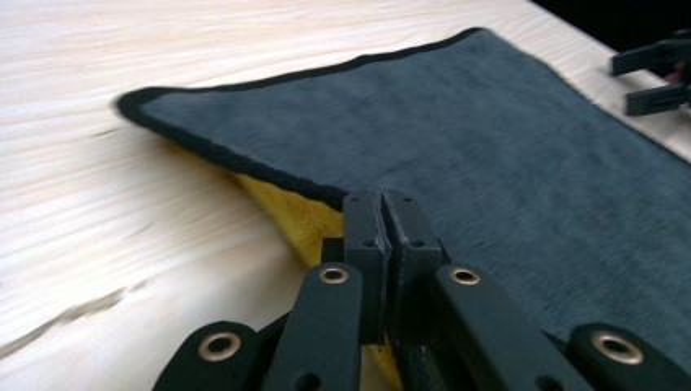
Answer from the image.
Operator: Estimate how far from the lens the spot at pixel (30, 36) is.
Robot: Close to 195 mm.
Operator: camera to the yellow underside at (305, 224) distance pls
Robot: Looks like 150 mm.
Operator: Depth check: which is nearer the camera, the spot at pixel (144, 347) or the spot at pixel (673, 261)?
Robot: The nearer one is the spot at pixel (144, 347).
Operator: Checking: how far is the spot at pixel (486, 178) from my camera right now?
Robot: About 218 mm.
